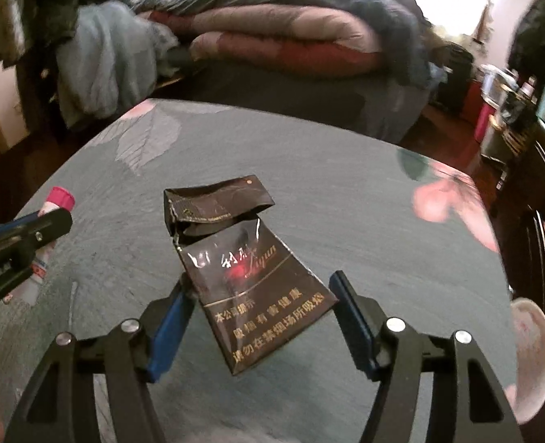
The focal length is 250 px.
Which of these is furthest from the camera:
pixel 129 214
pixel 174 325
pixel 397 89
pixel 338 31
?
pixel 397 89

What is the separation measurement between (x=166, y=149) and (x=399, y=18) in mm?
496

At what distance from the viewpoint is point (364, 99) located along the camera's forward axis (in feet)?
1.483

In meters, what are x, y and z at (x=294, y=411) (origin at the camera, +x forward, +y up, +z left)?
(0.120, -0.116, -0.014)

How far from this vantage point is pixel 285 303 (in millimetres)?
100

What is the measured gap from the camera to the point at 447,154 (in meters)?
1.397

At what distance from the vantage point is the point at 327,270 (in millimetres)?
187

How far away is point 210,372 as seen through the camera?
0.132 meters

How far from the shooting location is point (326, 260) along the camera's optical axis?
194mm

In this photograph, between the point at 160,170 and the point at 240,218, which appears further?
the point at 160,170

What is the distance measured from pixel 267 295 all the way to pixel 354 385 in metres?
0.098

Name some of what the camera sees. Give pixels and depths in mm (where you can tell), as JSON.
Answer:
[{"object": "dark cigarette pack", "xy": [263, 299], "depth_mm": 101}, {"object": "pale dish", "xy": [531, 352]}]

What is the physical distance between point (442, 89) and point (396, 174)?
2556 millimetres

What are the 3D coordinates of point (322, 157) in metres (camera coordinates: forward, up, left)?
(0.284, 0.075, -0.060)

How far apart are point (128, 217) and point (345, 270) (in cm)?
19.7

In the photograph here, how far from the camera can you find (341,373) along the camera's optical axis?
5.36 inches

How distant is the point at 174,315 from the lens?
0.281ft

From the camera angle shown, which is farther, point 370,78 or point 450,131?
point 450,131
